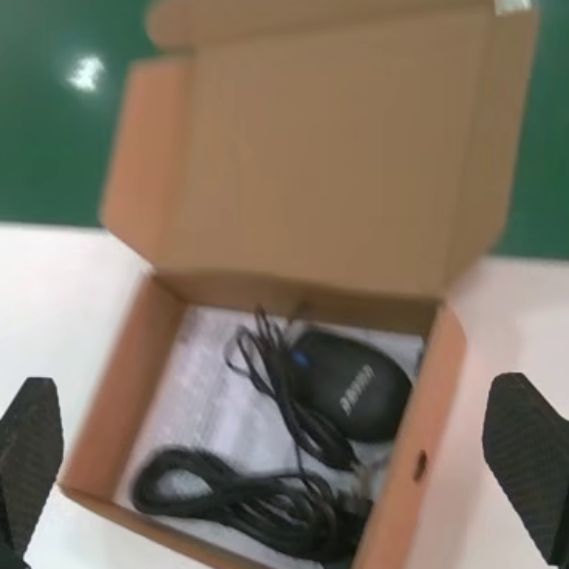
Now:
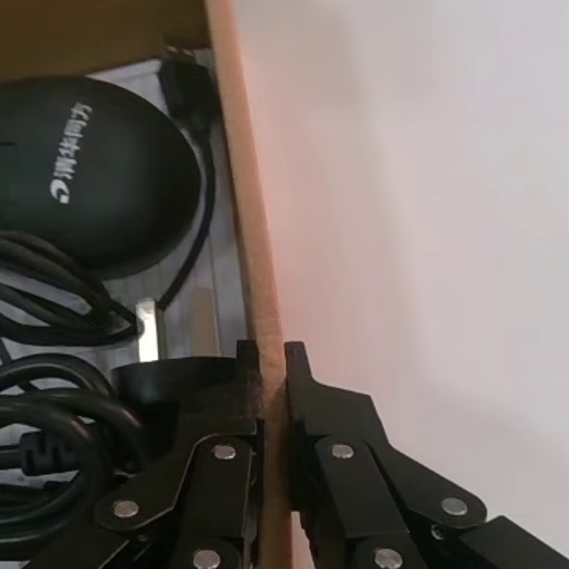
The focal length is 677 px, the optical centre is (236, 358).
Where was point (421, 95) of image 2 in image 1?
out of view
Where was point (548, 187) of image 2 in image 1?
out of view
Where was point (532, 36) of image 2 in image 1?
out of view
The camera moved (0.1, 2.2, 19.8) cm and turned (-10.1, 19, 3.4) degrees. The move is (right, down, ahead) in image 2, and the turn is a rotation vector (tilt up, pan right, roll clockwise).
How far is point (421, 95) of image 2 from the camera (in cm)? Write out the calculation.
Same point in image 1: out of view, so can't triangulate
Depth by eye ~ 21.2 cm
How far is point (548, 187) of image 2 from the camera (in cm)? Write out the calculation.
Same point in image 1: out of view, so can't triangulate
Depth by eye ~ 19.9 cm
